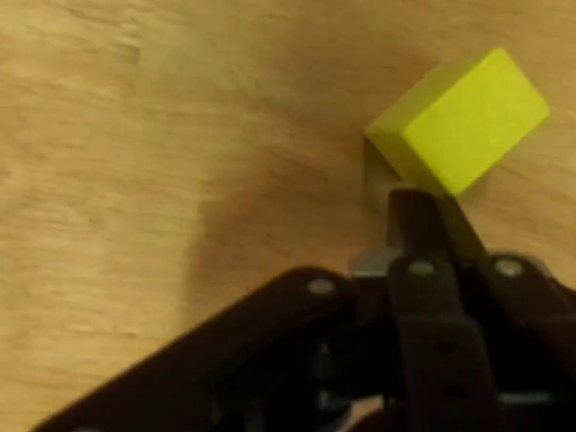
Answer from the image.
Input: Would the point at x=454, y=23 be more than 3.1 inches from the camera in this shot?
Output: Yes.
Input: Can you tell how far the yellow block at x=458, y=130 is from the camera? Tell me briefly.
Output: That's 5.8 inches.
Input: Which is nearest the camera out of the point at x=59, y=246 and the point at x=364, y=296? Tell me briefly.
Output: It looks like the point at x=364, y=296 is nearer.
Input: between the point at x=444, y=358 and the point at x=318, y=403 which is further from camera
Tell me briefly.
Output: The point at x=318, y=403, I'd say.
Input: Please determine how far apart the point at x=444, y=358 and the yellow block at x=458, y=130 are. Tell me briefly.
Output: About 2.6 inches, straight-line.
